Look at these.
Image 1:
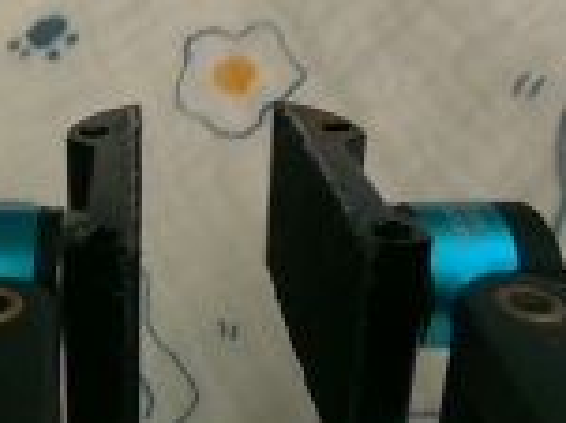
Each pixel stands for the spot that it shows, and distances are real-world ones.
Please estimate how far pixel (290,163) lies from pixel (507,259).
3.0 centimetres.
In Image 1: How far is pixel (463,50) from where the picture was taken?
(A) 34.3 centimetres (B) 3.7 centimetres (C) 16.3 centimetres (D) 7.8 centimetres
C
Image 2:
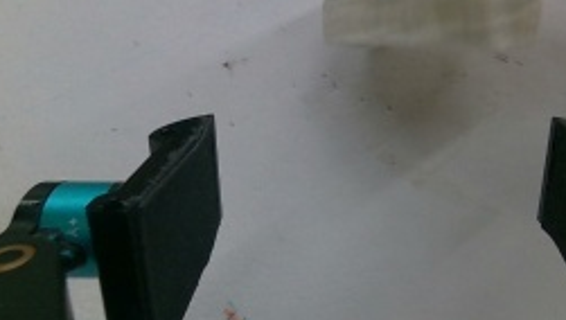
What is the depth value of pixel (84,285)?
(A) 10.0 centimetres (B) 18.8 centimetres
B
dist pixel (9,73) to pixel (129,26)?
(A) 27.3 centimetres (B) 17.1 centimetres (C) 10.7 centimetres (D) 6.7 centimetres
D
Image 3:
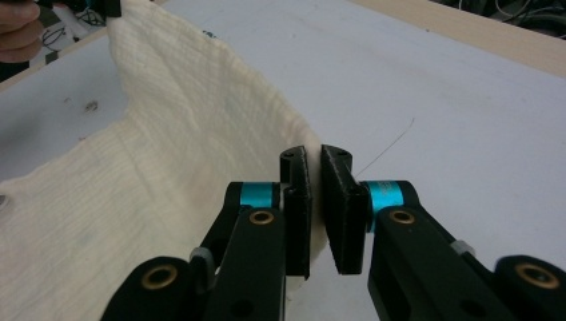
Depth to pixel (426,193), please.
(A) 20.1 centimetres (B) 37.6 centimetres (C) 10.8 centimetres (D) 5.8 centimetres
A
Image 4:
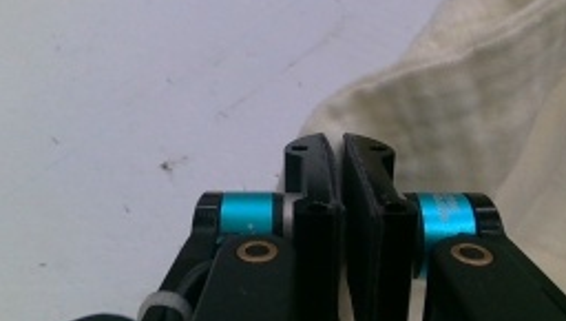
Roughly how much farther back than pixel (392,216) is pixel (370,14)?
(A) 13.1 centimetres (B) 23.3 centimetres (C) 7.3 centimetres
B
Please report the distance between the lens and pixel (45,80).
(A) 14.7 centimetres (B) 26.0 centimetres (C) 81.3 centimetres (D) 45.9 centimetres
B
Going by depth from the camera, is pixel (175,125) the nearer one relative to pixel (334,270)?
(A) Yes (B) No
B
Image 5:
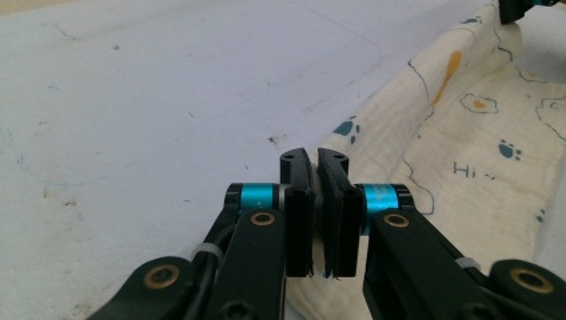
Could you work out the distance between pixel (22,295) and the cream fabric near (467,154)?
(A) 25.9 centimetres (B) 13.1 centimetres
A
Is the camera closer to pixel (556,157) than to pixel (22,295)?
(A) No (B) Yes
A
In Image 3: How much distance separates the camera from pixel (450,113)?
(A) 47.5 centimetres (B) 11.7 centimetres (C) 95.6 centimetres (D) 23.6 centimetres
D
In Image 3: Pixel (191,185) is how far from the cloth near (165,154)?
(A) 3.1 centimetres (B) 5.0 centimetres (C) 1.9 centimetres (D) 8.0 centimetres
B
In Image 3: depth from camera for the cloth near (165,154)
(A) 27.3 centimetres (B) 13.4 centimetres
A
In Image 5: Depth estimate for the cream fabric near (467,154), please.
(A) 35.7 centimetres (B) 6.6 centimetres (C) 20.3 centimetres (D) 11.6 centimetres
C
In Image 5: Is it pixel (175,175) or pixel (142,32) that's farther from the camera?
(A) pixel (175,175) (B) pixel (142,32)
B
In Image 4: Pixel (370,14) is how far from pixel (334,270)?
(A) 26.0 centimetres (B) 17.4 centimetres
A
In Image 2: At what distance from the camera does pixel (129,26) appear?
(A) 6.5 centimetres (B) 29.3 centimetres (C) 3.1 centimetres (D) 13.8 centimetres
B
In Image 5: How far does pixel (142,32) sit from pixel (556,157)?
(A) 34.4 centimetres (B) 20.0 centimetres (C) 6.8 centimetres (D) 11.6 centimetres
A
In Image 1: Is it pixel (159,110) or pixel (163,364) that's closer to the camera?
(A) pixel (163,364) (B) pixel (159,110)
A
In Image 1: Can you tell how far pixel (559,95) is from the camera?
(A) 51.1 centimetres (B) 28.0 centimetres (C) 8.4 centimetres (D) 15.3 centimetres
D
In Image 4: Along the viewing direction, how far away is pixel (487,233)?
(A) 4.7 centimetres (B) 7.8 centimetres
B
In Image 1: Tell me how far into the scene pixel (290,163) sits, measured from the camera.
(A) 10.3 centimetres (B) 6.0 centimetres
A
